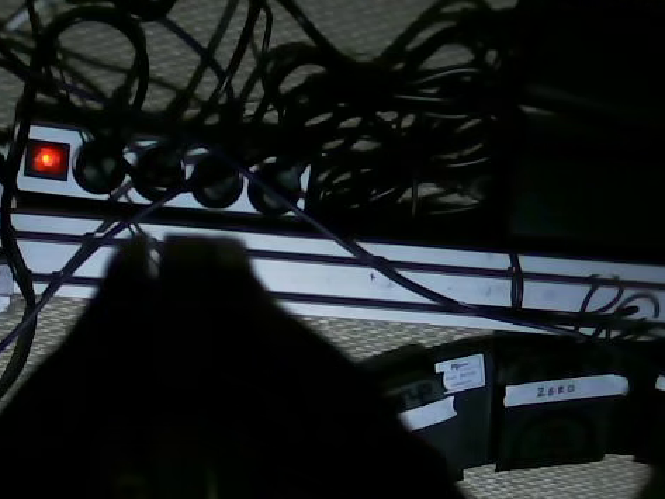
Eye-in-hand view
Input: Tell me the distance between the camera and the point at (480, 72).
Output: Maybe 23.7 inches.
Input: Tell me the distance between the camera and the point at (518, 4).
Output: Maybe 23.9 inches.
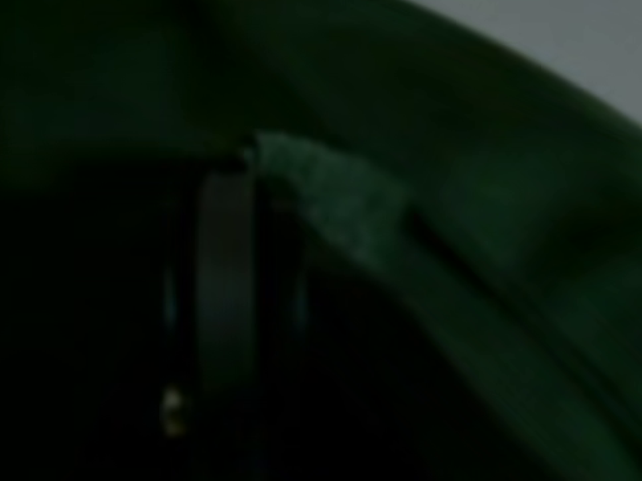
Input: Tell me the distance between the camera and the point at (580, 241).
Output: Maybe 5.5 inches.
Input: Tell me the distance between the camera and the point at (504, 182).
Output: Maybe 5.6 inches.
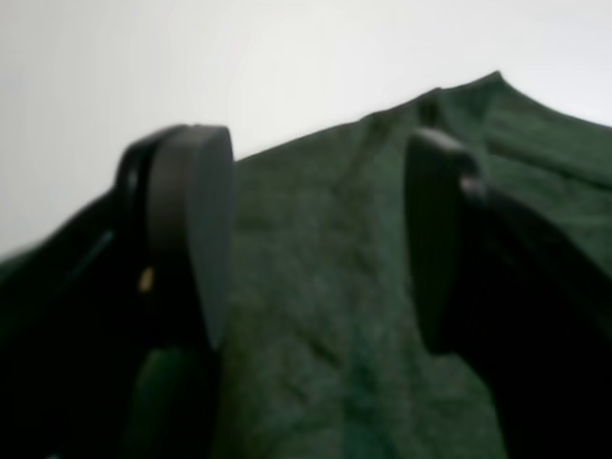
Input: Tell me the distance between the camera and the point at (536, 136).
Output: Maybe 8.7 inches.
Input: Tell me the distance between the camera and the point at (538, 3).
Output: Maybe 9.8 inches.
